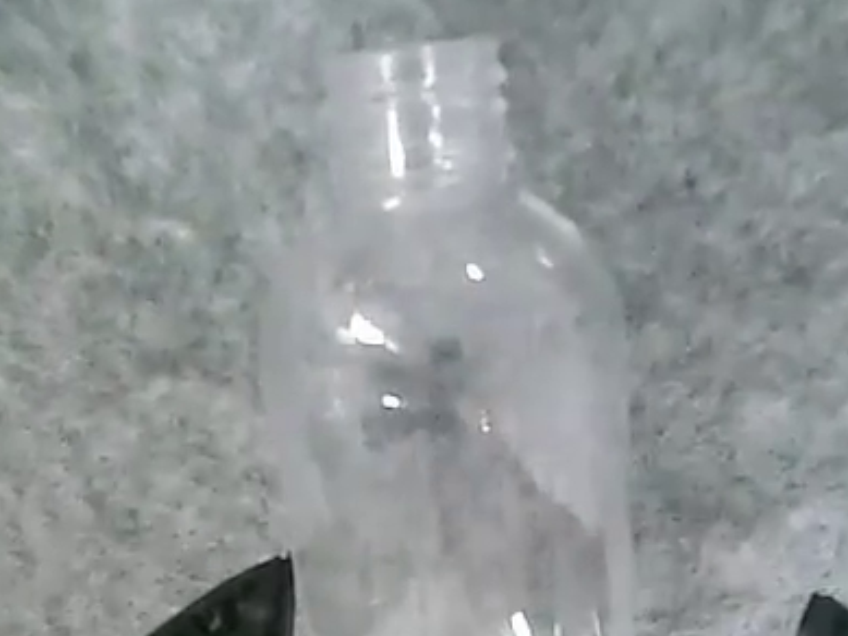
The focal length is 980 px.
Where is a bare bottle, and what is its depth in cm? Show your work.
Position in the image: (456, 571)
Endpoints: (281, 506), (625, 495)
Apparent size = sqrt((625 - 281)^2 + (506 - 495)^2) = 344 px
Actual size ≈ 5.1 cm
Distance = focal length * actual size / apparent size = 980 * 5.1 / 344 = 14.5 cm
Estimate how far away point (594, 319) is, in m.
0.134
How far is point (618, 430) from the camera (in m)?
0.142
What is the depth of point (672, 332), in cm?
13.6
